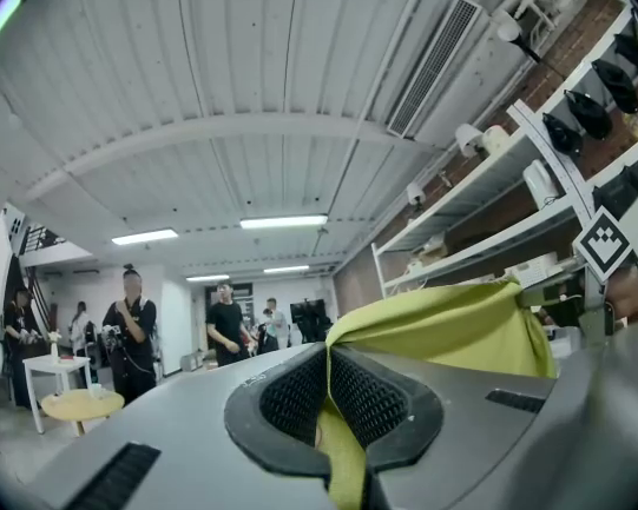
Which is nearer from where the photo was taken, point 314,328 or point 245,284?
point 314,328

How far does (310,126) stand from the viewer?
53.77 inches

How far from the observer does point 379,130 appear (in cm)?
149.3

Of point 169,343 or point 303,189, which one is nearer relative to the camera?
point 303,189

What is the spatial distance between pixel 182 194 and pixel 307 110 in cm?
194.0

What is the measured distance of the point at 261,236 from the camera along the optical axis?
141.19 inches

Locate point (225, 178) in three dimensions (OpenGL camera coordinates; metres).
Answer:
(-1.155, 0.948, -1.978)

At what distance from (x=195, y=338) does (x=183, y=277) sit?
2126 mm

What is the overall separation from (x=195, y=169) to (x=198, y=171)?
0.051 meters

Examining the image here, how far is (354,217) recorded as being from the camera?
134.41 inches

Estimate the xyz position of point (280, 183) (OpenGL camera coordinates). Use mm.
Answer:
(-519, 957, -2254)

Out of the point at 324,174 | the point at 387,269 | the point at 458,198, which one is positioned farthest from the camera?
the point at 387,269

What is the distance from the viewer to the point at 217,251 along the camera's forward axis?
3941 millimetres

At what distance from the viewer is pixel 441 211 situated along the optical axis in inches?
50.48

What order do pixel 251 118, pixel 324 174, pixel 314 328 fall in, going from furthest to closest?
pixel 314 328
pixel 324 174
pixel 251 118

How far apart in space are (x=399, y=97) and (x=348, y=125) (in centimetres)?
58.2

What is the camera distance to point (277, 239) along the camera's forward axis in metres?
3.880

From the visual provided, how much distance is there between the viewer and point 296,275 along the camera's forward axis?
19.857ft

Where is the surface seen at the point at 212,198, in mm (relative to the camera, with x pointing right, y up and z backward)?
(-1502, 800, -2264)

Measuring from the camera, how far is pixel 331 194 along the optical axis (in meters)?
2.547

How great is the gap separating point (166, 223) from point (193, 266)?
2458mm

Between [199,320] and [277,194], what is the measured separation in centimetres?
557.3

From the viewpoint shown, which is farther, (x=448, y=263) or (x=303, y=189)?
(x=303, y=189)
